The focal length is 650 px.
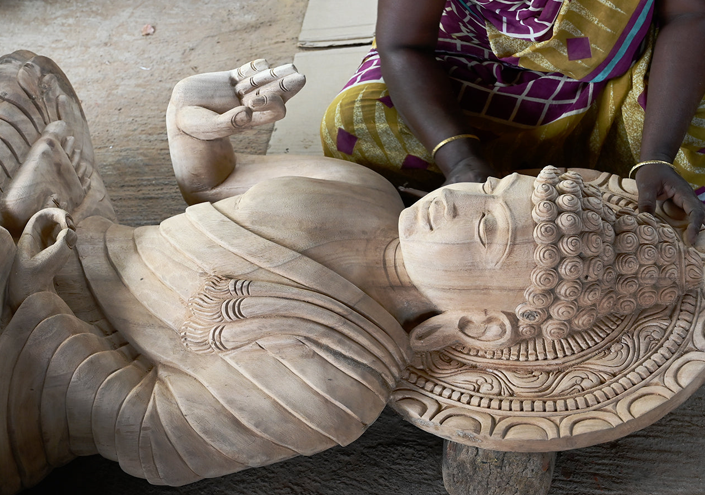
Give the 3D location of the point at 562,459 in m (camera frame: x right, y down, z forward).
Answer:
(0.63, 0.64, 1.95)

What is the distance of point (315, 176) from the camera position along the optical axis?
186cm

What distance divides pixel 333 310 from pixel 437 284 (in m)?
0.25

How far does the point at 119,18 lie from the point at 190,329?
284 centimetres

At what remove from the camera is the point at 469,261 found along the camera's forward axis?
4.80 feet

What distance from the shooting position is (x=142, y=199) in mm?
2828

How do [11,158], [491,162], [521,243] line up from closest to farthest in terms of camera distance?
[521,243], [11,158], [491,162]

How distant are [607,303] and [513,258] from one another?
0.27 metres

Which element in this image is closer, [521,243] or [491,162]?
[521,243]

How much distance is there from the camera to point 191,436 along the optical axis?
4.87 ft

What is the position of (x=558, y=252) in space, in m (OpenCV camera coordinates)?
(0.46, 0.01, 1.43)

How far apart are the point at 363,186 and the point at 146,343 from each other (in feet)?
2.25

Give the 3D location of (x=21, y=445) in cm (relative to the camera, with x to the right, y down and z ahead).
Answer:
(-75, 45, 150)

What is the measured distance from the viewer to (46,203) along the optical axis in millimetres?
1761

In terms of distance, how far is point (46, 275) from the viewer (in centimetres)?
153

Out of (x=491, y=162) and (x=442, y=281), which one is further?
(x=491, y=162)

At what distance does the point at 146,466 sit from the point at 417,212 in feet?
2.81

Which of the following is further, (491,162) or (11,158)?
(491,162)

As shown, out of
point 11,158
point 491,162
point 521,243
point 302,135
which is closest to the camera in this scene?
point 521,243

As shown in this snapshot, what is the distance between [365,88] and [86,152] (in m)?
0.95

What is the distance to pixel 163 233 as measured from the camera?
1660 millimetres

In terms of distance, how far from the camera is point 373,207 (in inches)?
66.2

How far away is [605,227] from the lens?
4.81 ft
